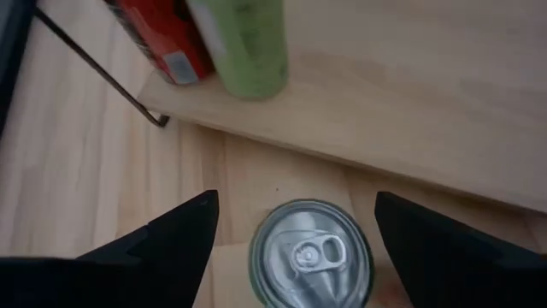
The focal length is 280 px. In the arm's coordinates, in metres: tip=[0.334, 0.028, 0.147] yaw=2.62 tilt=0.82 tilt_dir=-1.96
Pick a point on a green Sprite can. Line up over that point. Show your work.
Green Sprite can: pixel (312, 255)
Where the gripper would land: (305, 222)
Error right in the picture ≈ 0.002 m
Error up in the picture ≈ -0.016 m
Picture right, in the arm's axes = (cos(yaw), sin(yaw)) = (cos(2.62), sin(2.62)) = (-0.867, 0.498)
Picture up, in the arm's axes = (-sin(yaw), cos(yaw)) = (-0.498, -0.867)
Move = error right * picture right + error up * picture up = 0.002 * (-0.867, 0.498) + (-0.016) * (-0.498, -0.867) = (0.006, 0.015) m
New position = tip + move = (0.334, 0.028) + (0.006, 0.015) = (0.340, 0.043) m
Distance to move = sqrt(0.006^2 + 0.015^2) = 0.016 m
Lined up to begin with (within 0.02 m)? 0.016 < 0.02, so yes
